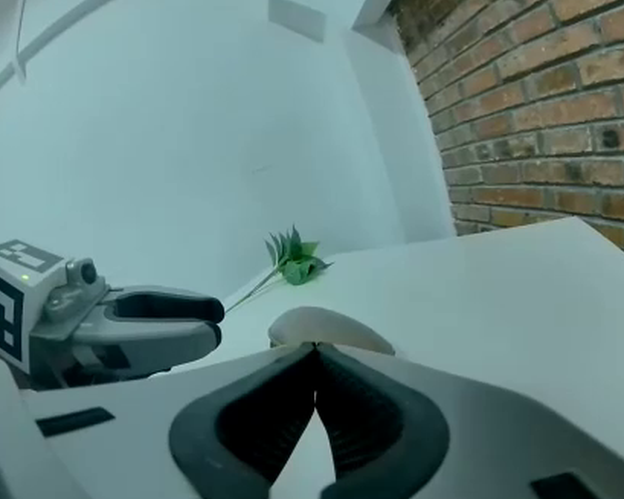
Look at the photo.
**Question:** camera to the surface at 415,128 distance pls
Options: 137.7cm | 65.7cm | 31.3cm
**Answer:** 65.7cm

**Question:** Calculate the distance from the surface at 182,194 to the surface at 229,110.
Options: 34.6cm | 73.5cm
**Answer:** 34.6cm

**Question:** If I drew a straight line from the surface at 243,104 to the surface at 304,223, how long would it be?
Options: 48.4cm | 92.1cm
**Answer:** 48.4cm

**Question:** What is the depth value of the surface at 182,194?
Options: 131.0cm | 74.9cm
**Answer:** 74.9cm

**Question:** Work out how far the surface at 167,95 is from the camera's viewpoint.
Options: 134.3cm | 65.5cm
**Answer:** 65.5cm

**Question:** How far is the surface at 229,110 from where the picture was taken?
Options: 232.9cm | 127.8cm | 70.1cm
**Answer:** 70.1cm

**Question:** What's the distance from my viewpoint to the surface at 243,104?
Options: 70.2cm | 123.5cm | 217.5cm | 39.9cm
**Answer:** 70.2cm

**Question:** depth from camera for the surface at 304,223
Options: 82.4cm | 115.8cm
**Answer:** 82.4cm

